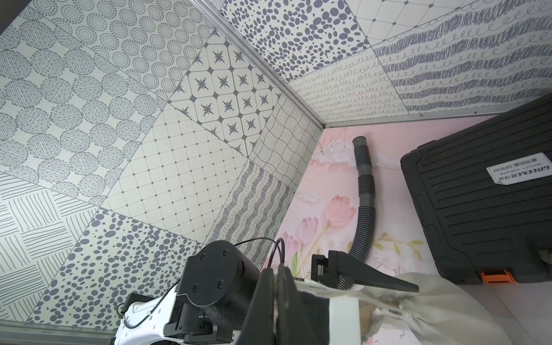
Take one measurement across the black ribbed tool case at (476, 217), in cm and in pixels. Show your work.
Actual size: about 29.3 cm
Opposite edges: (476, 125), (476, 284)
Size in the image = 284 - 125 = 159 px
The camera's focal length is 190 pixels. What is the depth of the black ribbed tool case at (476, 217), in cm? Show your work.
Depth = focal length * actual size / size in the image = 190 * 29.3 / 159 = 35.0 cm
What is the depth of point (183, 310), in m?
0.251
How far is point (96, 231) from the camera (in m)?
0.571
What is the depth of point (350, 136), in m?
0.780
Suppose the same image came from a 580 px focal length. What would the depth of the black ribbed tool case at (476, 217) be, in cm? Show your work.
Depth = focal length * actual size / size in the image = 580 * 29.3 / 159 = 106.9 cm
